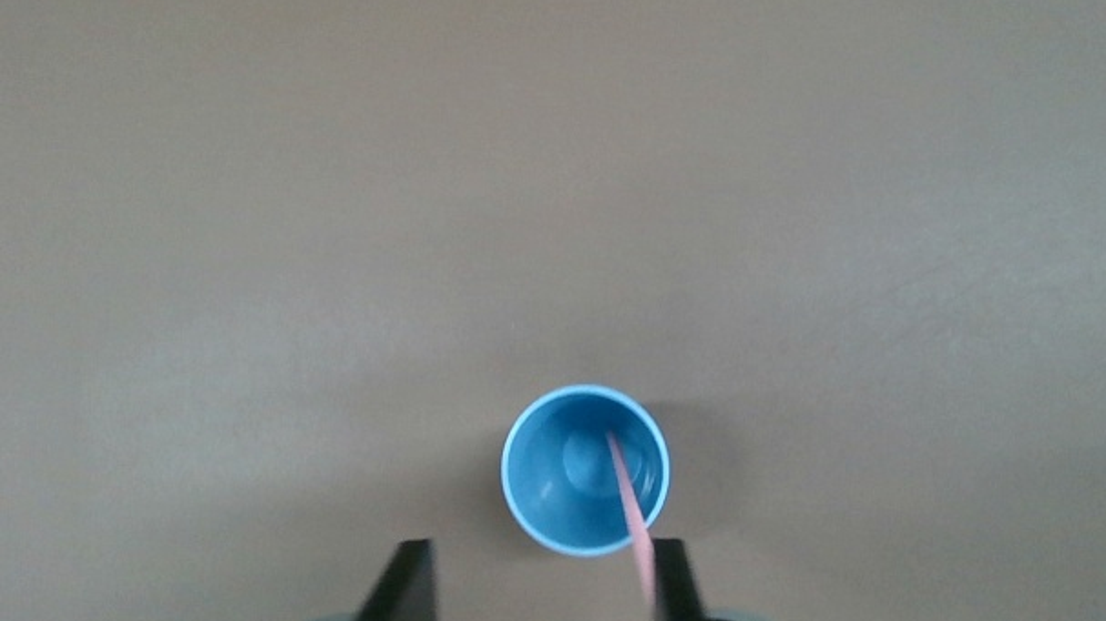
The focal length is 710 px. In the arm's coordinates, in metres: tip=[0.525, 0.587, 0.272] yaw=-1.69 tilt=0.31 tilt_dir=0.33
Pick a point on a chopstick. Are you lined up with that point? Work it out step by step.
Chopstick: pixel (631, 514)
Spot straight below the gripper: (620, 490)
Error right in the picture ~ 0.007 m
Error up in the picture ~ -0.010 m
Picture right, in the arm's axes = (cos(yaw), sin(yaw)) = (cos(-1.69), sin(-1.69)) = (-0.119, -0.993)
Picture up, in the arm's axes = (-sin(yaw), cos(yaw)) = (0.993, -0.119)
Move = error right * picture right + error up * picture up = 0.007 * (-0.119, -0.993) + (-0.010) * (0.993, -0.119) = (-0.011, -0.006) m
Goal = tip + move = (0.525, 0.587) + (-0.011, -0.006) = (0.514, 0.581) m
Length of the move = sqrt((-0.011)**2 + (-0.006)**2) = 0.013 m
Lined up (within 0.02 m)? 0.013 < 0.02, so yes
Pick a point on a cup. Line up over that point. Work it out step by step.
Cup: pixel (567, 470)
Spot straight below the gripper: (620, 490)
Error right in the picture ~ -0.035 m
Error up in the picture ~ 0.008 m
Picture right, in the arm's axes = (cos(yaw), sin(yaw)) = (cos(-1.69), sin(-1.69)) = (-0.119, -0.993)
Picture up, in the arm's axes = (-sin(yaw), cos(yaw)) = (0.993, -0.119)
Move = error right * picture right + error up * picture up = -0.035 * (-0.119, -0.993) + 0.008 * (0.993, -0.119) = (0.012, 0.034) m
Goal = tip + move = (0.525, 0.587) + (0.012, 0.034) = (0.537, 0.621) m
Length of the move = sqrt(0.012**2 + 0.034**2) = 0.036 m
Already lined up (within 0.02 m)? 0.036 >= 0.02, so no
